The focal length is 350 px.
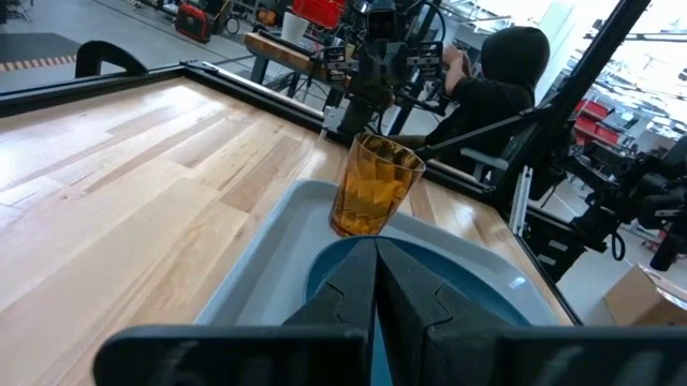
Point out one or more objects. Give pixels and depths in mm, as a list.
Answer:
- cup (375, 189): 414 mm

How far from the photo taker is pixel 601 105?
4659 mm

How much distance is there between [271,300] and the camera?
297mm

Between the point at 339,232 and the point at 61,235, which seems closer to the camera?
the point at 61,235

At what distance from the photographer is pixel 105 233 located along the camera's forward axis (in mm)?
290

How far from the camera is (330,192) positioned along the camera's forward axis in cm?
51.3

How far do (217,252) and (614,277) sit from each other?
160.23 inches

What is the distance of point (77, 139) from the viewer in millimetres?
385

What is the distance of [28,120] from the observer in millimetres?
379

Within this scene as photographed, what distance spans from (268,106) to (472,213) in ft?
1.557

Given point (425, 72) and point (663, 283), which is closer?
point (425, 72)

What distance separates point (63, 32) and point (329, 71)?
387.2 cm

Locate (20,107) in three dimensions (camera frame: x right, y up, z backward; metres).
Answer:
(-0.363, 0.099, -0.385)

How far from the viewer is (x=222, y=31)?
526.7 cm

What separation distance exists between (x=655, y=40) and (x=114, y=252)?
5932mm

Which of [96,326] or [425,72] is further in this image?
[425,72]

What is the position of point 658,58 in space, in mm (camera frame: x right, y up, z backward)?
(3850, 1696, -4240)

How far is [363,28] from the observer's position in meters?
0.558
